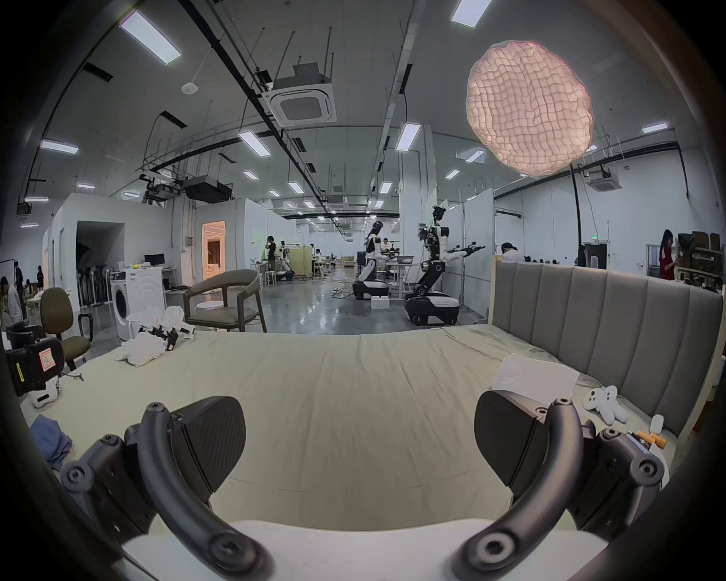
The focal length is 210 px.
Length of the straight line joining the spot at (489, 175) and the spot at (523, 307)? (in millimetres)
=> 8514 millimetres
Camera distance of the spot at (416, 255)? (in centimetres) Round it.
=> 585 centimetres
